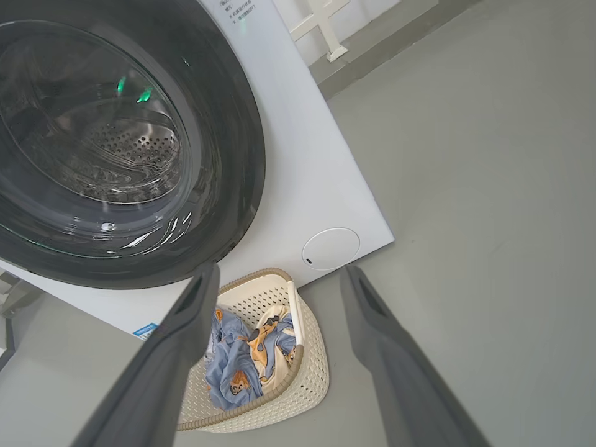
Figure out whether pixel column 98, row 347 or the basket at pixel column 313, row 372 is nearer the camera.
Going with the basket at pixel column 313, row 372.

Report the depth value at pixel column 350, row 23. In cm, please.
117.7 cm or so.

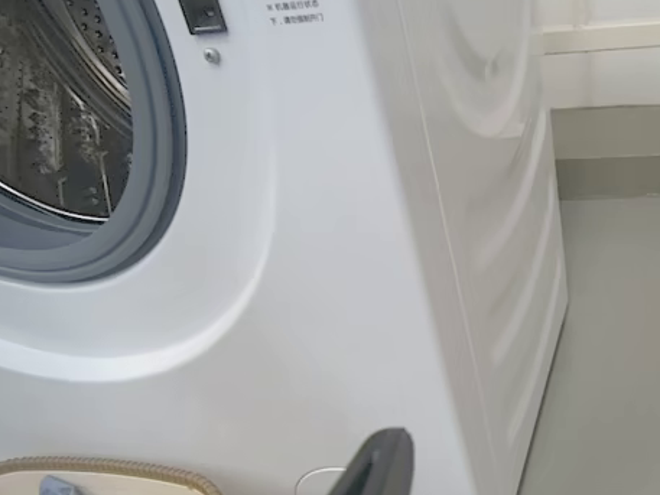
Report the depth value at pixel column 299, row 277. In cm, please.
46.0 cm or so.

